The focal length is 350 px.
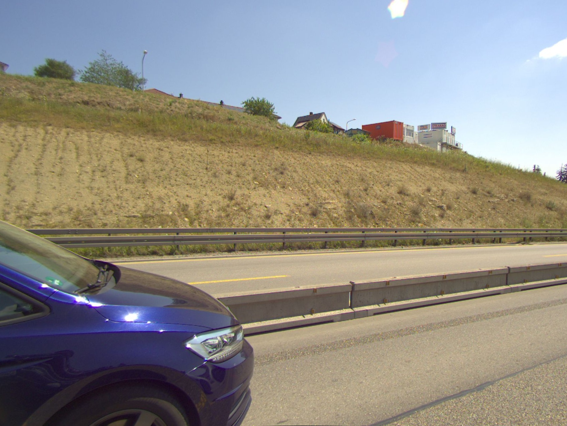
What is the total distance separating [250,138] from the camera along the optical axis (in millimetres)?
26292

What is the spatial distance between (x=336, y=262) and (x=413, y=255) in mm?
3495

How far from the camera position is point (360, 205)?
22001 mm

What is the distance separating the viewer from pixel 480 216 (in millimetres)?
27269

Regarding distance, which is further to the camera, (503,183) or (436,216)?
(503,183)

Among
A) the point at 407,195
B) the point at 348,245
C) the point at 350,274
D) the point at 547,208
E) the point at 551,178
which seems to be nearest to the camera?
the point at 350,274

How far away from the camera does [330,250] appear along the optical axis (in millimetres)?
13418

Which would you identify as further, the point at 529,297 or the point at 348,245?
the point at 348,245

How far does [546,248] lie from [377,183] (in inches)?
493

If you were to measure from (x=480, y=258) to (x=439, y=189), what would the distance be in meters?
19.7

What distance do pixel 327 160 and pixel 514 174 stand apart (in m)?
29.1

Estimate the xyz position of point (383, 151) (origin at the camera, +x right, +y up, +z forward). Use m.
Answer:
(9.83, 5.74, 33.50)

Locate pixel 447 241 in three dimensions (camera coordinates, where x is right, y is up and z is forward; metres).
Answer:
(8.55, -1.44, 17.65)

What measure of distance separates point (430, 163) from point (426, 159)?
0.68m

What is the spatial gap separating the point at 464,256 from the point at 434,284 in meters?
7.14

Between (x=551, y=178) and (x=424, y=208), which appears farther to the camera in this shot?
(x=551, y=178)

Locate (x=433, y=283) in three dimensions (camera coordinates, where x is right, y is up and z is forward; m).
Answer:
(2.64, -1.18, 5.92)

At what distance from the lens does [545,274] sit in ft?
25.3

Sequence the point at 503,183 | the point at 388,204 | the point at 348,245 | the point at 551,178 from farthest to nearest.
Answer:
1. the point at 551,178
2. the point at 503,183
3. the point at 388,204
4. the point at 348,245

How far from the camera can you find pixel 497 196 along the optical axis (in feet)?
107

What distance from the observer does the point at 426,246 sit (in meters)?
15.3

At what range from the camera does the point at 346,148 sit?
30.8 meters

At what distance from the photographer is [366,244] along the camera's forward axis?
15.2 m
